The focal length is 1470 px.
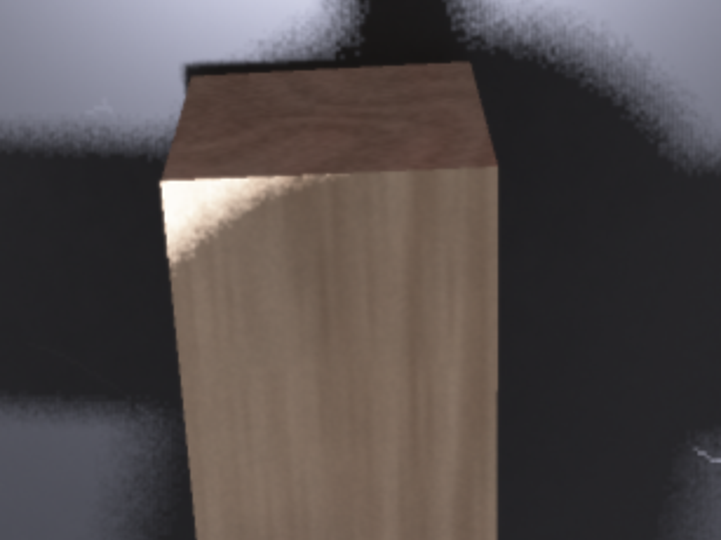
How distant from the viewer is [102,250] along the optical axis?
209 mm

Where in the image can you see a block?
(339, 360)

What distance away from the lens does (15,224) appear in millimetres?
207

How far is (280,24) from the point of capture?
19.5 centimetres

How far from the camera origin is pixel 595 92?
0.200 m

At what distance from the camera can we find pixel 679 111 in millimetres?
201

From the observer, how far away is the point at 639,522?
0.753ft
